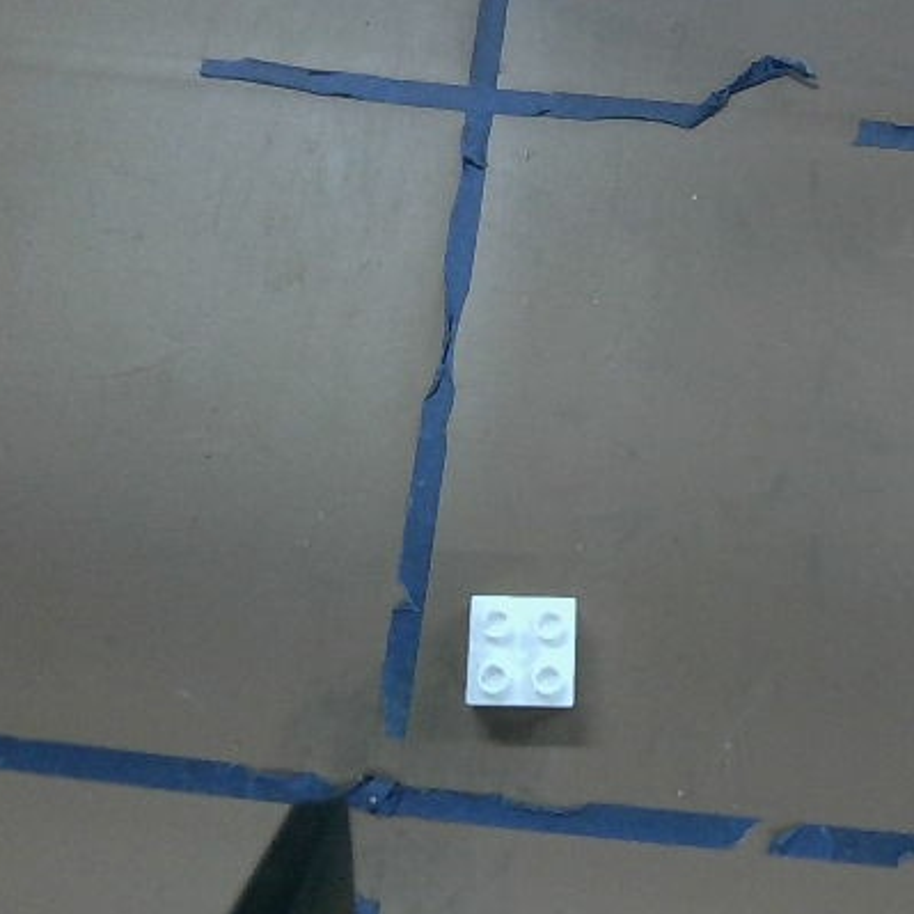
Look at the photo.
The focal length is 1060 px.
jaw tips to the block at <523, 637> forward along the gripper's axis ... 6.1in.
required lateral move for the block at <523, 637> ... Left.
